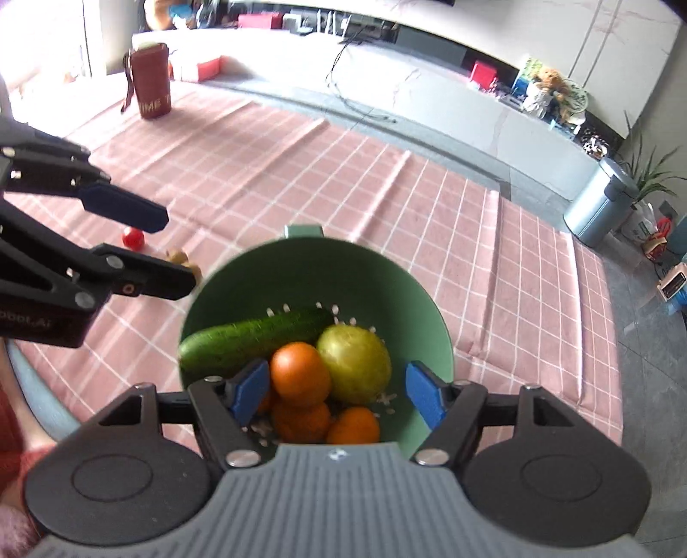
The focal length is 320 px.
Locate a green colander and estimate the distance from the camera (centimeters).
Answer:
(421, 309), 26.4 centimeters

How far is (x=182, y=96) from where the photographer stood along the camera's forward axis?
583 millimetres

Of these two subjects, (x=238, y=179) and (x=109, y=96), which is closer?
(x=238, y=179)

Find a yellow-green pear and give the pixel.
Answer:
[357,365]

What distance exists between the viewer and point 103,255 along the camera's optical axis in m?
0.102

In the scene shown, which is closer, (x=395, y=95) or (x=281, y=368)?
(x=281, y=368)

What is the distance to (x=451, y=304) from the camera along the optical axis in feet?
1.183

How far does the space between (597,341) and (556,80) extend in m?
1.572

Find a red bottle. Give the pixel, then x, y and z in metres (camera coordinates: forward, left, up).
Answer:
[151, 86], at (0.455, 0.364, 0.395)

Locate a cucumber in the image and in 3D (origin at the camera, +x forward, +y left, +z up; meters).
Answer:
(253, 339), at (0.220, 0.060, -0.036)

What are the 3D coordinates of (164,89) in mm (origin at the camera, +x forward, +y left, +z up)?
(479, 347, 396)

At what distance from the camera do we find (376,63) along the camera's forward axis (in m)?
1.361

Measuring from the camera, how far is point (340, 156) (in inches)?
19.66

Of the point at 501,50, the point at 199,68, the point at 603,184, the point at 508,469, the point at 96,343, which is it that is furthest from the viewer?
the point at 199,68

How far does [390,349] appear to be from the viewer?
29.8cm

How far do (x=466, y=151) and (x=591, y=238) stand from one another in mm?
779

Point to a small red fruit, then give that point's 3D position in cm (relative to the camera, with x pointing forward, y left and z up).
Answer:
[133,238], at (32.1, 24.1, 5.9)

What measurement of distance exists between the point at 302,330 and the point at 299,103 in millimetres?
1588

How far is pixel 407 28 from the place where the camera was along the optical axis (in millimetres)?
1357

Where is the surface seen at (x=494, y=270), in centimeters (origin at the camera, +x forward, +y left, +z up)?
(40.6, -21.4, 2.5)

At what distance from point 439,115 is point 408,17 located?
635mm

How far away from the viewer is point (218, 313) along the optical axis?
250 millimetres
